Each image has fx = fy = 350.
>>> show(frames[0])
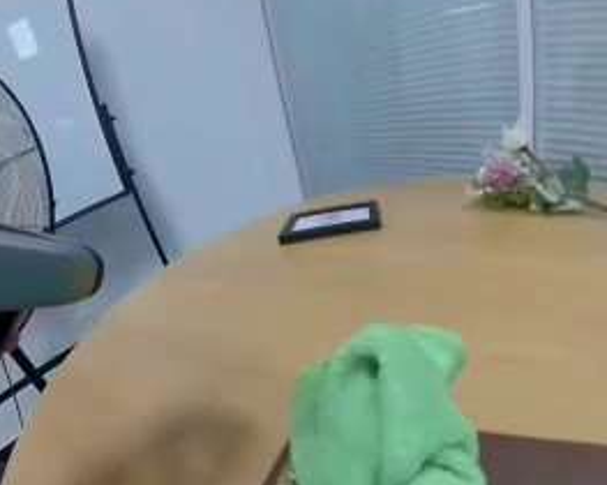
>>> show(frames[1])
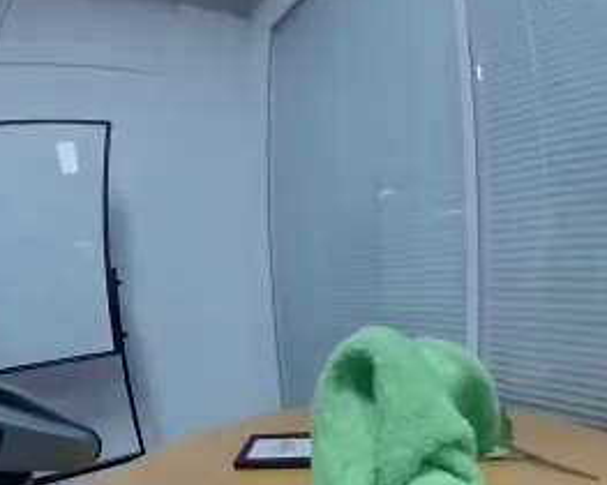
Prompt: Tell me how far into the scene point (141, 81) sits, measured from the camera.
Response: It's roughly 167.5 cm from the lens.

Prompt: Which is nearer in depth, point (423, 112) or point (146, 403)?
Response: That's point (423, 112).

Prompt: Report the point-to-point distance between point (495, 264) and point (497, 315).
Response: Around 12.1 cm.

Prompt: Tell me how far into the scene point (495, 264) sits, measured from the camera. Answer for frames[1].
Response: 73.3 cm.

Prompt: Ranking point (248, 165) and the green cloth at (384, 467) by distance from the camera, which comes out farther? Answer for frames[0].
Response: Point (248, 165) is the farther one.

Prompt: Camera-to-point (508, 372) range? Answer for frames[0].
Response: It's about 19.5 cm away.

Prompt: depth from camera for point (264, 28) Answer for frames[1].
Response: It's about 190.6 cm away.

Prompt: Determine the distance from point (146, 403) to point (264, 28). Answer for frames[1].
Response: About 193.1 cm.

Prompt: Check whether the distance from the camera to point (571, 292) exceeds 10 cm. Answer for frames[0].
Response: yes

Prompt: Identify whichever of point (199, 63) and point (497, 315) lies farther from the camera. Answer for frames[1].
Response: Point (199, 63), by depth.

